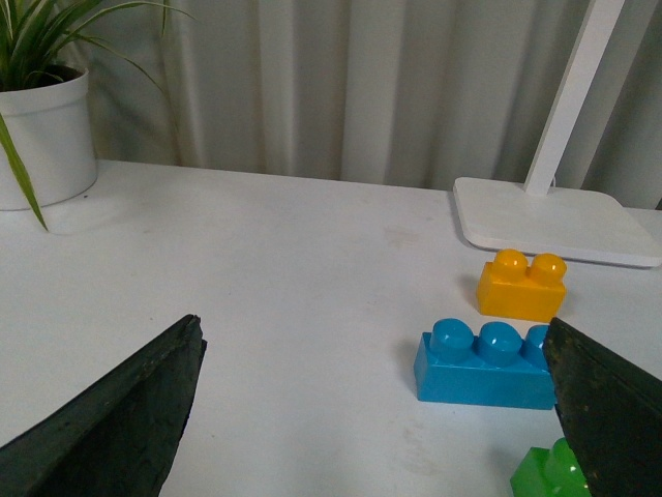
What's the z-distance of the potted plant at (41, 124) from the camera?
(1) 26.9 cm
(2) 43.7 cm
2
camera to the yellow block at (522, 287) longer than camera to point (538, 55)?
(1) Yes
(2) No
2
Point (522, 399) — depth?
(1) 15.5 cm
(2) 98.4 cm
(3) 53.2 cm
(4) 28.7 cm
4
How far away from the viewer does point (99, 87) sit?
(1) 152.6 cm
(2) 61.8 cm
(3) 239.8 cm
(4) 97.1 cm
2
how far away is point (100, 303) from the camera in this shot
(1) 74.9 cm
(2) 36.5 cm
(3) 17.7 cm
2
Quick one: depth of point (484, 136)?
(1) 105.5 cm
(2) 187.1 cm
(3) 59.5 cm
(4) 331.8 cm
3
